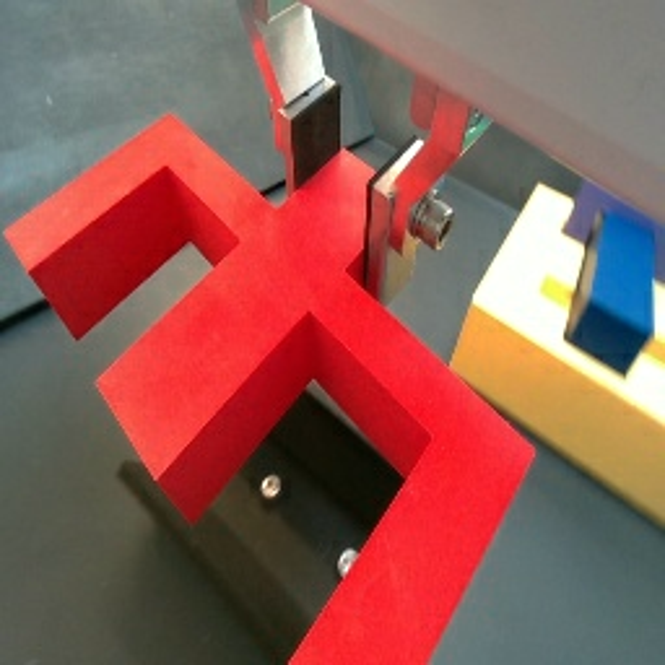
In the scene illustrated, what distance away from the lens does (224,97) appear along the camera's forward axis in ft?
1.353

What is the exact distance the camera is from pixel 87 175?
0.145 metres

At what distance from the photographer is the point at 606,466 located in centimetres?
26.1

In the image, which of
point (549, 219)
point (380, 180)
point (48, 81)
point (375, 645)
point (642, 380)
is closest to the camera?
point (375, 645)

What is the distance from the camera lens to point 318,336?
11.9 centimetres

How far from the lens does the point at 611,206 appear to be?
0.340 m

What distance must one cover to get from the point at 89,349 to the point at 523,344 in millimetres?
288

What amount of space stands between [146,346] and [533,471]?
0.253 metres

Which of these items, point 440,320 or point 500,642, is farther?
point 440,320

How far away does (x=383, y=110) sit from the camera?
1.920ft

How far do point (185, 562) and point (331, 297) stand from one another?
14.0 cm

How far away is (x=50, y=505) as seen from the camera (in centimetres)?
20.3

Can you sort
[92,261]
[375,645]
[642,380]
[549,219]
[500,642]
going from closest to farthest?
1. [375,645]
2. [92,261]
3. [500,642]
4. [642,380]
5. [549,219]

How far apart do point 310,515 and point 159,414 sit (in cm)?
13.0

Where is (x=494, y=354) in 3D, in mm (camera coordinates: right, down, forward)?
(118, 12, 280)

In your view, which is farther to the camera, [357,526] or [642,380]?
[642,380]

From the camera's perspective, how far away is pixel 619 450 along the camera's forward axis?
25.3 cm

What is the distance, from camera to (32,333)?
0.878ft

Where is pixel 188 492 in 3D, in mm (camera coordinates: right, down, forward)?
(-36, 32, 107)

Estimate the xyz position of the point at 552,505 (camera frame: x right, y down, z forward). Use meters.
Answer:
(0.143, 0.082, 0.253)

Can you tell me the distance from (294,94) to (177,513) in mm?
134

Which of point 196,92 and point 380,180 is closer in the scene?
point 380,180

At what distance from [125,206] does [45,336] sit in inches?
6.91
